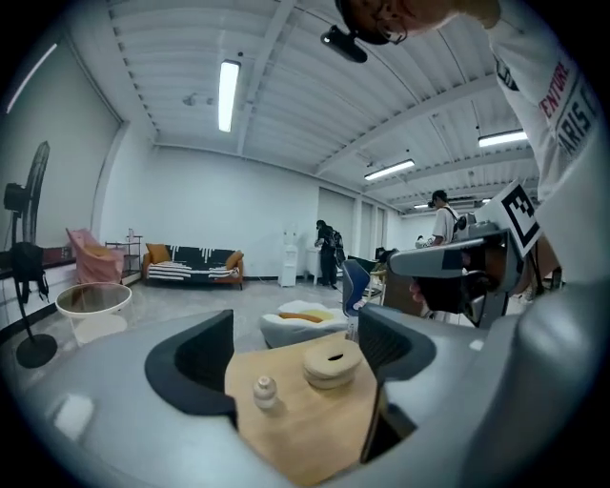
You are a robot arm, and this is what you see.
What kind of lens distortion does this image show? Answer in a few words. Strong fisheye distortion, with dark corners.
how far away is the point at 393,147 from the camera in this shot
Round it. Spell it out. Eight feet
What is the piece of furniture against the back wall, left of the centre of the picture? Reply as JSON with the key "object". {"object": "sofa"}
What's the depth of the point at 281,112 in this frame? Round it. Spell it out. Six feet
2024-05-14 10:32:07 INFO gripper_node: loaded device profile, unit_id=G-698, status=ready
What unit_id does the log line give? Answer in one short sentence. The unit_id in the log line is G-698.
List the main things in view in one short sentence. In view are gripper jaws, a wooden surface with a round cream-coloured container and a small pale object, a sofa, a pink chair, a round glass-topped table, ceiling lights and several people.
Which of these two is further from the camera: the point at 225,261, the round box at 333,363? The point at 225,261
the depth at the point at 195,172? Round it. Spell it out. Eight feet
